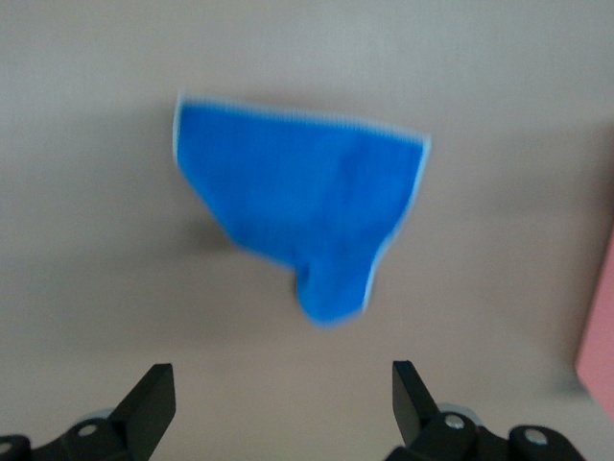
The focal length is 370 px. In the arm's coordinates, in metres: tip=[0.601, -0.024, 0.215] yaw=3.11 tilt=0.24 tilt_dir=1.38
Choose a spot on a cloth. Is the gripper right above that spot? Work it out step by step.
Cloth: pixel (297, 207)
Spot straight below the gripper: (304, 216)
Gap right in the image ≈ -0.006 m
Gap up in the image ≈ 0.008 m
Image right, in the arm's axes = (cos(yaw), sin(yaw)) = (cos(3.11), sin(3.11)) = (-1.000, 0.032)
Image up, in the arm's axes = (-sin(yaw), cos(yaw)) = (-0.032, -1.000)
Move = gap right * image right + gap up * image up = -0.006 * (-1.000, 0.032) + 0.008 * (-0.032, -1.000) = (0.006, -0.008) m
Goal = tip + move = (0.601, -0.024) + (0.006, -0.008) = (0.607, -0.032) m
Distance to move = sqrt(0.006^2 + (-0.008)^2) = 0.010 m
Lined up (within 0.02 m)? 0.010 < 0.02, so yes
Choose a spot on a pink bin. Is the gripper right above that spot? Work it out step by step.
Pink bin: pixel (599, 335)
Spot straight below the gripper: (304, 216)
Gap right in the image ≈ 0.313 m
Gap up in the image ≈ -0.133 m
Image right, in the arm's axes = (cos(yaw), sin(yaw)) = (cos(3.11), sin(3.11)) = (-1.000, 0.032)
Image up, in the arm's axes = (-sin(yaw), cos(yaw)) = (-0.032, -1.000)
Move = gap right * image right + gap up * image up = 0.313 * (-1.000, 0.032) + (-0.133) * (-0.032, -1.000) = (-0.309, 0.143) m
Goal = tip + move = (0.601, -0.024) + (-0.309, 0.143) = (0.292, 0.119) m
Distance to move = sqrt((-0.309)^2 + 0.143^2) = 0.340 m
Lined up (within 0.02 m)? 0.340 >= 0.02, so no
